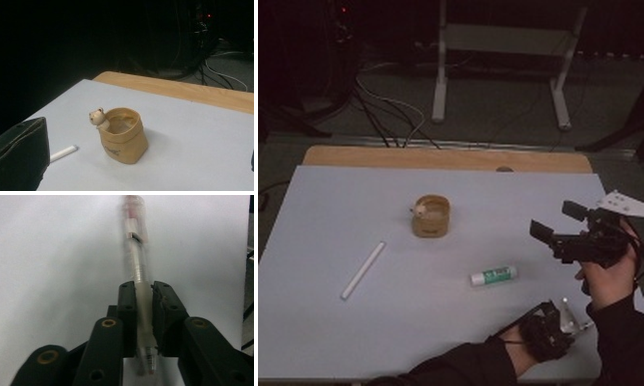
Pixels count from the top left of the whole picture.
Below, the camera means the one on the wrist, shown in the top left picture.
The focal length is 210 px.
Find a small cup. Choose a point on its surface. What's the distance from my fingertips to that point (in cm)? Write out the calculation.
Where the fingertips would meet: pixel (145, 125), depth: about 11.2 cm
Small cup: pixel (122, 136), depth: about 33.2 cm
Forward = object depth - fingertip depth = 33.2 - 11.2 = 22.0 cm
Right of the fingertips: about -1.8 cm
Down from the fingertips: about 3.0 cm
Distance = sqrt(forward^2 + right^2 + down^2) = sqrt(22.0^2 + (-1.8)^2 + 3.0^2) = 22.3 cm
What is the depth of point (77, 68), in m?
1.282
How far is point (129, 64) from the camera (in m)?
1.732
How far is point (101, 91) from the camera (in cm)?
62.0
